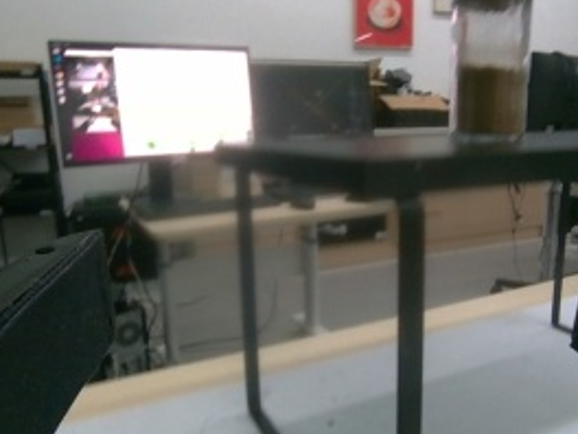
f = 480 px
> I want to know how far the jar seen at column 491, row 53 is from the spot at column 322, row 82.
1.52 metres
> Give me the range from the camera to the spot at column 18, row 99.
2.54 metres
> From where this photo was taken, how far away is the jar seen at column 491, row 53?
0.29 metres
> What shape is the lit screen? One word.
Rectangular
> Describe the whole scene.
A blurry indoor workspace shows a black raised stand with thin legs on a pale table, holding a clear container with brown contents. Behind it is a desk with a bright monitor and a dark screen beside it. Boxes, cables and a red picture on the white wall are also visible in the background.
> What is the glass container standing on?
A black raised stand
